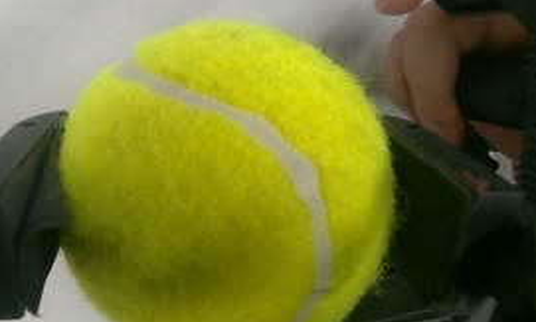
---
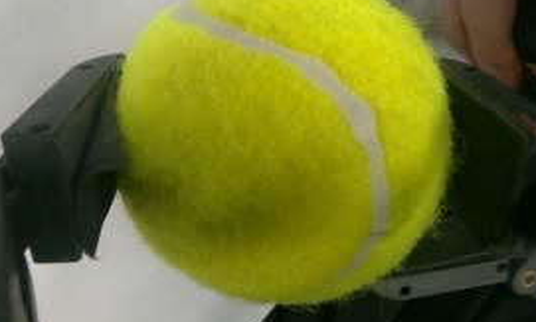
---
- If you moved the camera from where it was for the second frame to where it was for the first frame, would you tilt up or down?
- Up
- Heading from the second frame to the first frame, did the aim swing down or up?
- Up
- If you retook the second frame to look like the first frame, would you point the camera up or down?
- Up
